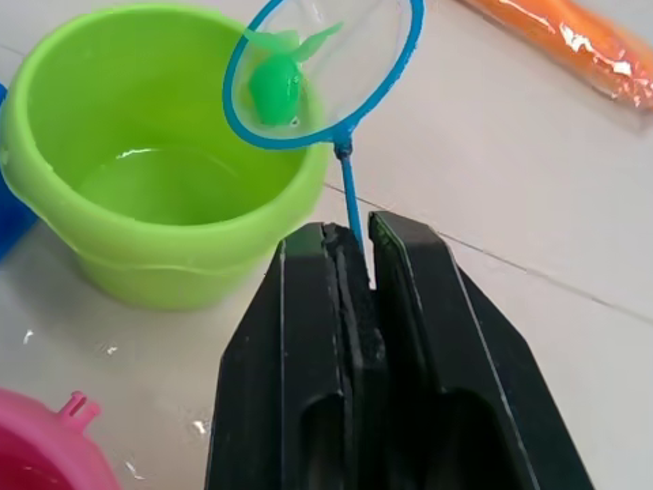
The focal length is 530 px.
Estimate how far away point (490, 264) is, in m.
0.309
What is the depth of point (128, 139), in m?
0.257
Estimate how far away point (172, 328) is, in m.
0.246
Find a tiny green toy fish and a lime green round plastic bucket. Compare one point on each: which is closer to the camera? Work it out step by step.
Tiny green toy fish: at (276, 79), depth ≈ 18.5 cm
Lime green round plastic bucket: at (120, 147), depth ≈ 25.7 cm
Compare the depths: 18.5 < 25.7
Closer to the camera: tiny green toy fish
